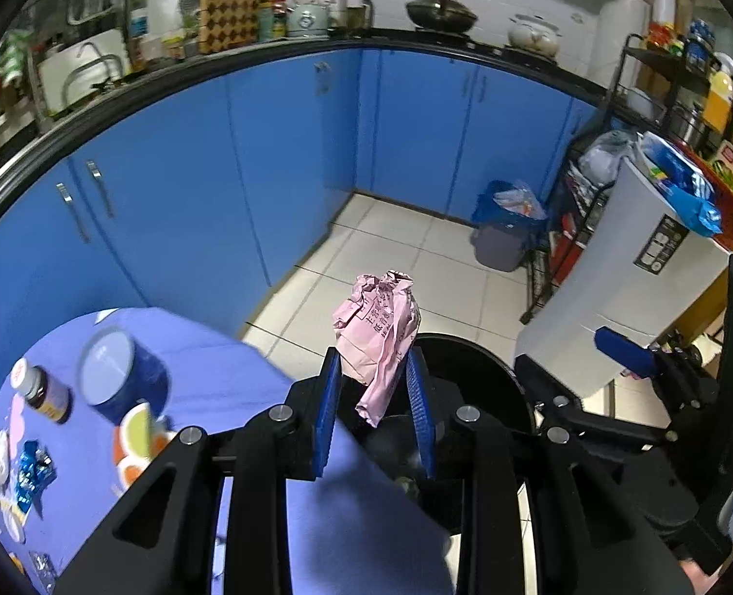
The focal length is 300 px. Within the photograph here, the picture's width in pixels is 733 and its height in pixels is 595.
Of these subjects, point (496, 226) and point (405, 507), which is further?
point (496, 226)

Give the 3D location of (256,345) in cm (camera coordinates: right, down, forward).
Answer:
(-34.7, 15.4, 89.0)

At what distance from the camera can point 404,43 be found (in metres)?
0.793

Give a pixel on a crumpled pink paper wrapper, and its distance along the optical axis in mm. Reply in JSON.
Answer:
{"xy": [379, 320], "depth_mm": 120}

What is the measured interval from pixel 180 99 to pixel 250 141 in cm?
24.0

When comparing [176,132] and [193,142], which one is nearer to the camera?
[176,132]

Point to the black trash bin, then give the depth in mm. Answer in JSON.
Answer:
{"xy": [496, 364], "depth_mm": 306}

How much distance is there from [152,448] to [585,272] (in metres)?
0.815

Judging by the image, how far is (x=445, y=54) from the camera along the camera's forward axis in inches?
30.32

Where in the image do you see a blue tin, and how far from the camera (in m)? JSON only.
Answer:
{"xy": [122, 374], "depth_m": 0.152}

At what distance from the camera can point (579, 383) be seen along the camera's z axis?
2.403 ft

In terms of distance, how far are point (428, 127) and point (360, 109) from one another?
297 millimetres

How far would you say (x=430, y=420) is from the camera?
0.256 feet

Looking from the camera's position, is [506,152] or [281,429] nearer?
[281,429]

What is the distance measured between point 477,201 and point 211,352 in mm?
1222

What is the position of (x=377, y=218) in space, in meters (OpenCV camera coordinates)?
(0.051, -0.354, 1.318)

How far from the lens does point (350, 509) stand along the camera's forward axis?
159mm

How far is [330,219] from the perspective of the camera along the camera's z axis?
119.2 centimetres

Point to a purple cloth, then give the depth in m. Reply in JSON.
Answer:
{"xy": [205, 364], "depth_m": 0.219}

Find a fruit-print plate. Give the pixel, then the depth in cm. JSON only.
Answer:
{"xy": [137, 437], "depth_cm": 14.0}

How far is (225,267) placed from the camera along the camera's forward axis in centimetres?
72.0

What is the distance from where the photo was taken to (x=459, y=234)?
1275 mm

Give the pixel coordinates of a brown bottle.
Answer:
[40,388]
